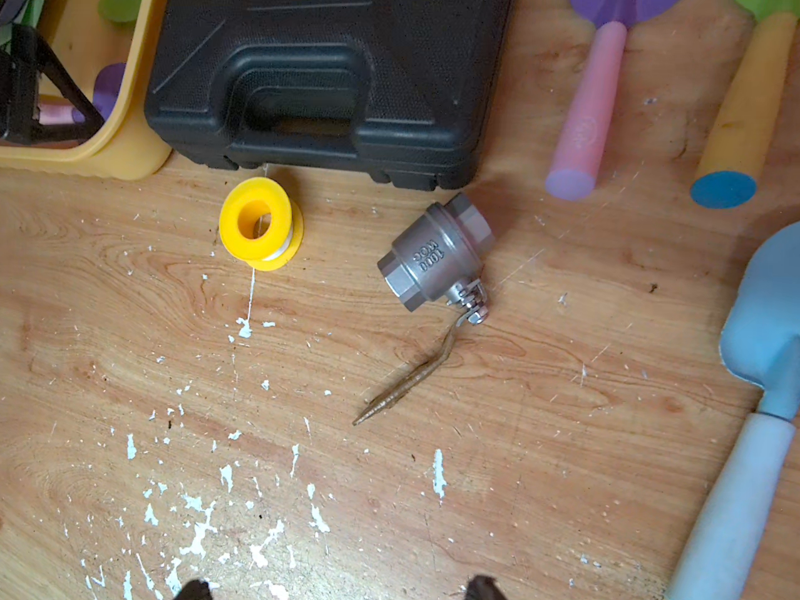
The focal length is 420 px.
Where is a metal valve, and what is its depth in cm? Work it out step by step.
Location: (429, 268)
Opposite edges: (410, 225), (486, 304)
Size in pixels = √((486 − 410)² + (304 − 225)²) = 110 px
Actual size ≈ 6.5 cm
Depth = focal length × actual size / size in pixels = 420 × 6.5 / 110 = 24.8 cm
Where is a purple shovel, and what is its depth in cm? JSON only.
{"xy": [583, 143], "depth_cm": 22.8}
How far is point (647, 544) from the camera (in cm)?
23.6
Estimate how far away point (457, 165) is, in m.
0.246
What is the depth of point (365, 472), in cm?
29.1
